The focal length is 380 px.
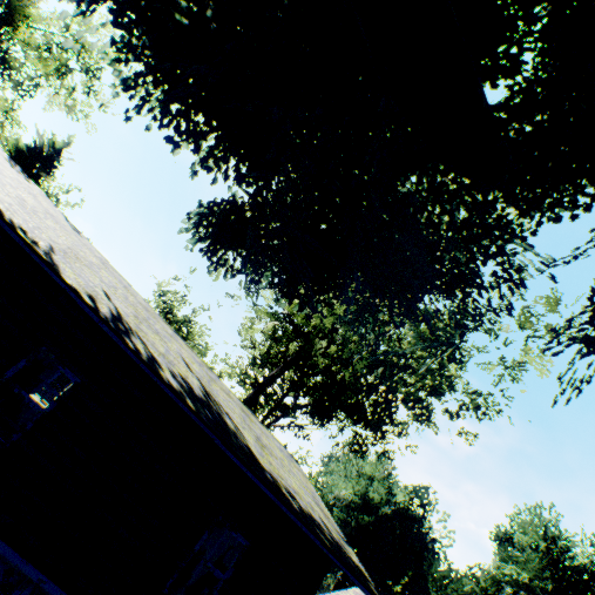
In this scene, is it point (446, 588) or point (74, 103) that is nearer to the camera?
point (74, 103)

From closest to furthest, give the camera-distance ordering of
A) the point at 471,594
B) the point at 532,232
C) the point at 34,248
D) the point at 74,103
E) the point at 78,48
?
1. the point at 34,248
2. the point at 532,232
3. the point at 78,48
4. the point at 74,103
5. the point at 471,594

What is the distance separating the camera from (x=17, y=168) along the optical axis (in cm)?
1144

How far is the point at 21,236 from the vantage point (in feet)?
20.2

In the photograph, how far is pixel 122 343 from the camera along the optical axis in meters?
6.70

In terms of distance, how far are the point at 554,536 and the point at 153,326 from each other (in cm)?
6290

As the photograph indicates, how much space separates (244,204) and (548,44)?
328 inches

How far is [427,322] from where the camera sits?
26.7ft

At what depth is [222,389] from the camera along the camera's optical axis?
40.9 feet

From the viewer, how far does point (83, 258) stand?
30.5 feet

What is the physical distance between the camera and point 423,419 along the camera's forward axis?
2186 centimetres

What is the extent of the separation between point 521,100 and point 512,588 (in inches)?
2316

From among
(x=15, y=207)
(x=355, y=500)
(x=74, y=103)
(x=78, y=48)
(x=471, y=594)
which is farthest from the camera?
(x=355, y=500)

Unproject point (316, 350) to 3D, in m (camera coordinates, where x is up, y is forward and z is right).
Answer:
(-2.86, 20.53, 0.99)

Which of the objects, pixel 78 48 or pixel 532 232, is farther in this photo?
pixel 78 48

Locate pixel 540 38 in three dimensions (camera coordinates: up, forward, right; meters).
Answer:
(6.54, 9.43, 6.11)

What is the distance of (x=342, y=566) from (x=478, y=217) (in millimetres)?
8762

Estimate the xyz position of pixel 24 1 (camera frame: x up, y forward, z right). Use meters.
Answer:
(17.70, 21.75, -16.39)

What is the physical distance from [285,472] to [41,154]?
31.7 meters

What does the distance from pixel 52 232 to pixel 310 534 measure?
28.2ft

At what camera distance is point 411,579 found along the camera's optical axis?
69.8 metres

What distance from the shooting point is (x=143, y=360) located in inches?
266

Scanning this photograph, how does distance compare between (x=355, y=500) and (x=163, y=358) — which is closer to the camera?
(x=163, y=358)
